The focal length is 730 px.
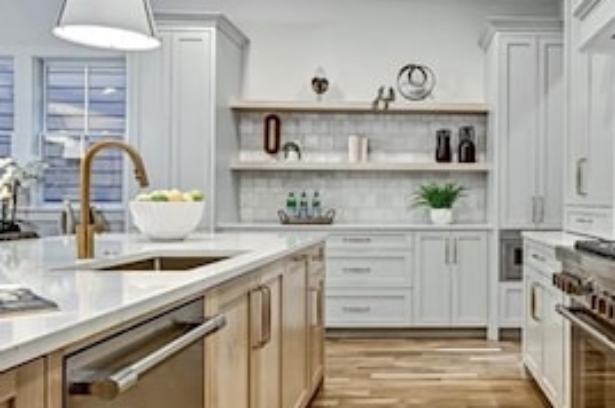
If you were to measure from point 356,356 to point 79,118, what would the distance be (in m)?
3.26

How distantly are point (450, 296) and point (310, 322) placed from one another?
2.10 meters

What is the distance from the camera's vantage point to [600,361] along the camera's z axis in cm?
225

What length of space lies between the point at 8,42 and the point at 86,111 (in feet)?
2.73

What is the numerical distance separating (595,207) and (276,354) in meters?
1.69

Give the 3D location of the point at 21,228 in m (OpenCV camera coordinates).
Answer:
(-2.16, 0.19, 6.19)

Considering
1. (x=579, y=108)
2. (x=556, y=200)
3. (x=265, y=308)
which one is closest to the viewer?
(x=265, y=308)

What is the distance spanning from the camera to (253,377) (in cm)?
230

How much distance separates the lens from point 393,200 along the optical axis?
6.04 metres

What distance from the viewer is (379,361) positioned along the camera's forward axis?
472cm

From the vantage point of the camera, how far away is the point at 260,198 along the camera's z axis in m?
6.17

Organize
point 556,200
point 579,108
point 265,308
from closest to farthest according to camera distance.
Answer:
point 265,308
point 579,108
point 556,200

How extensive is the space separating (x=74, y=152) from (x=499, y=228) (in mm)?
3622

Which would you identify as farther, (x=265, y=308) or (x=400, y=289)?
(x=400, y=289)

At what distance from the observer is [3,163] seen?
247 inches

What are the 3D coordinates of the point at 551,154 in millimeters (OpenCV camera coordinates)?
(1837, -371, 5224)

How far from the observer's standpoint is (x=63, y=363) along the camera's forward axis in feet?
3.71

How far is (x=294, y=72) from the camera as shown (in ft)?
20.1

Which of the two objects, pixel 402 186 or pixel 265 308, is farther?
pixel 402 186

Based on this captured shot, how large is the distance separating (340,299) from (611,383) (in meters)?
3.50

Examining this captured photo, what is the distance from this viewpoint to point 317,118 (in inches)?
241

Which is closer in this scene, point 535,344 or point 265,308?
point 265,308

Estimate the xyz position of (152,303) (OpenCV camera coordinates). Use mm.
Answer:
(-273, 184, 1418)
